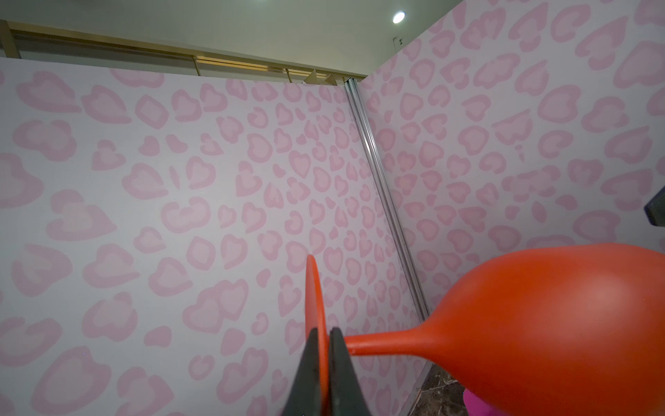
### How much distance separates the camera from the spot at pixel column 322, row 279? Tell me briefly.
Looks like 60.4 cm.

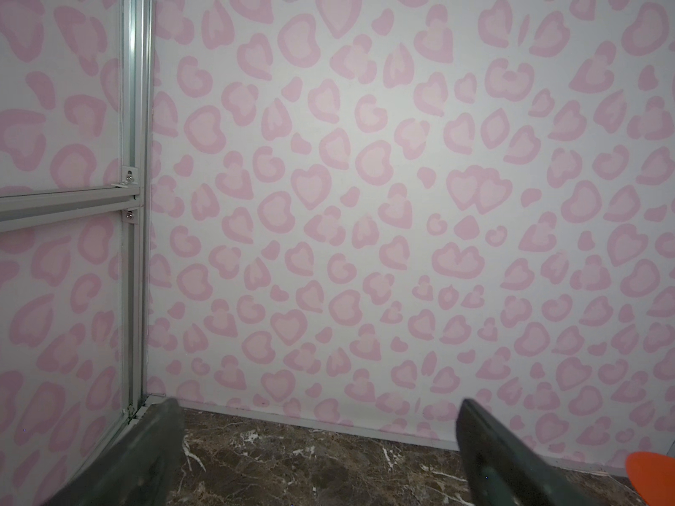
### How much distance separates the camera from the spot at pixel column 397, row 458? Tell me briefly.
Looks like 56.3 cm.

